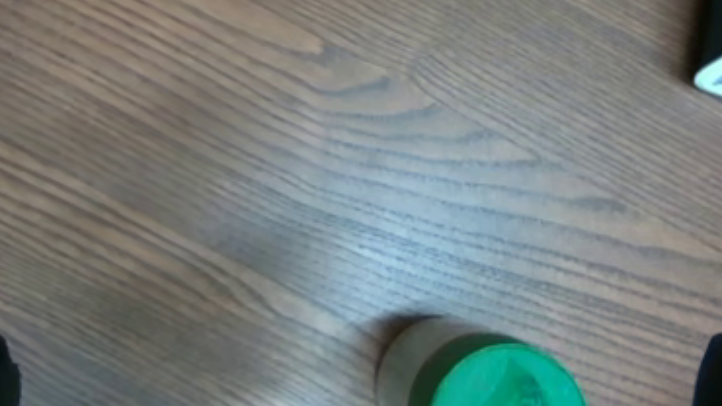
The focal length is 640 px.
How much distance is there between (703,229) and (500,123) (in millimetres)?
130

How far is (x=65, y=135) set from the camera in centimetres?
30.1

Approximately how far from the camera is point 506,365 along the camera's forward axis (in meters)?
0.248

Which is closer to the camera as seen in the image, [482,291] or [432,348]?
[432,348]

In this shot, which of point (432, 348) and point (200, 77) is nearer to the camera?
point (432, 348)

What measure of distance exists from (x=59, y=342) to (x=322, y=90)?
6.95 inches

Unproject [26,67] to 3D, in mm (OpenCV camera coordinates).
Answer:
(-166, -67, 299)

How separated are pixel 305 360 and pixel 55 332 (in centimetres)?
11.9

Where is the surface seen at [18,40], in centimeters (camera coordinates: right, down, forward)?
(-17.0, -8.1, 29.9)

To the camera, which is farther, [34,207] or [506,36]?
[506,36]

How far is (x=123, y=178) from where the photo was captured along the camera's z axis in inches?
12.03

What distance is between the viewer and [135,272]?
0.997ft

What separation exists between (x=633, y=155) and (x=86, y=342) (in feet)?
0.989

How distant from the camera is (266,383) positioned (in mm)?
313

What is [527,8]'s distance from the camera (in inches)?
13.91

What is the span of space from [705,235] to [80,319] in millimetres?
332

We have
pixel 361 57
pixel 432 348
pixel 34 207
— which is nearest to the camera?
pixel 432 348

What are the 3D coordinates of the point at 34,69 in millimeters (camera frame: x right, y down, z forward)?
(-162, -66, 300)

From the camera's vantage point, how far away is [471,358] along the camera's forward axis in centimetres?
24.7

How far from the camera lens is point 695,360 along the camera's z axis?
358 mm

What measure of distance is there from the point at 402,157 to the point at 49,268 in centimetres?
18.2

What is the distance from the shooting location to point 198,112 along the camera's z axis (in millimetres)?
314

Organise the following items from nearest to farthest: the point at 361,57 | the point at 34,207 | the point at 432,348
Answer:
the point at 432,348 → the point at 34,207 → the point at 361,57
